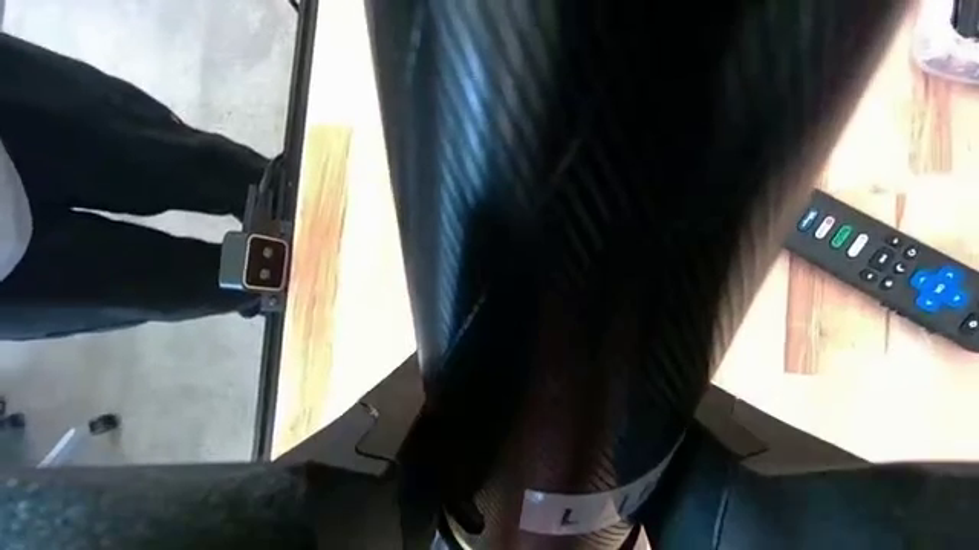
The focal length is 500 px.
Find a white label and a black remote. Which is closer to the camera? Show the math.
White label: pixel (556, 514), depth ≈ 6.9 cm
Black remote: pixel (923, 283), depth ≈ 28.6 cm
Depths: 6.9 < 28.6
Closer: white label
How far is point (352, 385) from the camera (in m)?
0.408
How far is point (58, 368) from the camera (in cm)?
147.4
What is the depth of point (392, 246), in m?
0.407
